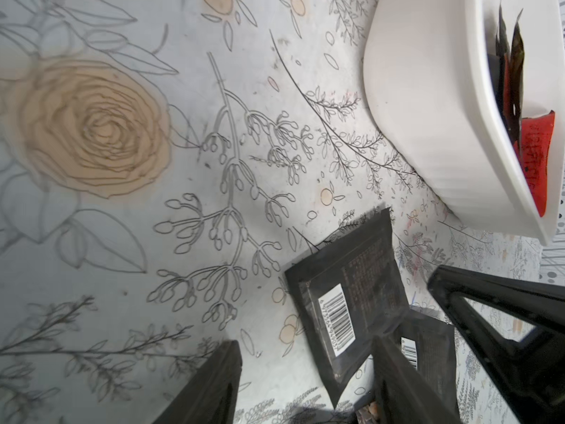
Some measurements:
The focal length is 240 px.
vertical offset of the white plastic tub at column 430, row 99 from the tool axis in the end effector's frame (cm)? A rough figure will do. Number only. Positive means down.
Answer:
-8
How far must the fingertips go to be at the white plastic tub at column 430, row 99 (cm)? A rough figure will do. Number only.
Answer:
12
